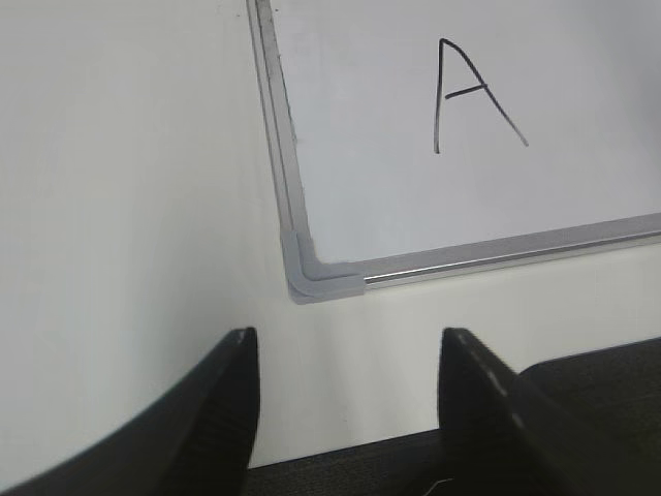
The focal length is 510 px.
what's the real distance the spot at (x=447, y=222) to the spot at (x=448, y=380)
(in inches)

9.3 in

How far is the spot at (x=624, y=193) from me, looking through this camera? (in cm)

34.4 cm

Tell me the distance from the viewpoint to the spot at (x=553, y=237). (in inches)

13.1 in

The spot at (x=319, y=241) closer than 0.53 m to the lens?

Yes

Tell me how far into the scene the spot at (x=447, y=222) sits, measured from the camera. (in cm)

33.7 cm

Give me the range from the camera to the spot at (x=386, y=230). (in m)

0.336 m

